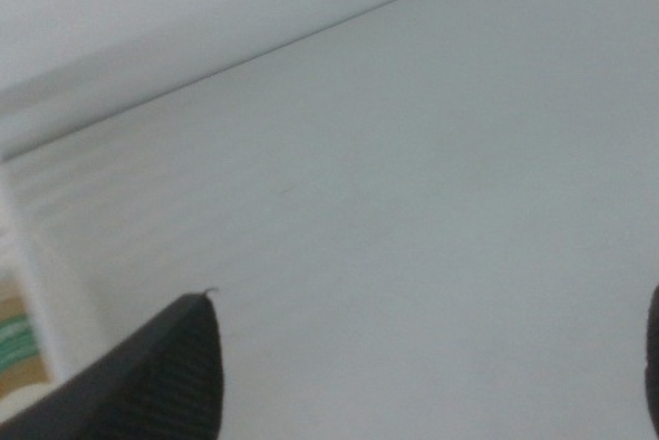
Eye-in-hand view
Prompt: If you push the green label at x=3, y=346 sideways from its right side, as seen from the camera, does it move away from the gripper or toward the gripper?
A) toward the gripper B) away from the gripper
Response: B)

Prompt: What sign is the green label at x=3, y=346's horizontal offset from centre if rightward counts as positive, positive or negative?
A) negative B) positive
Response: A)

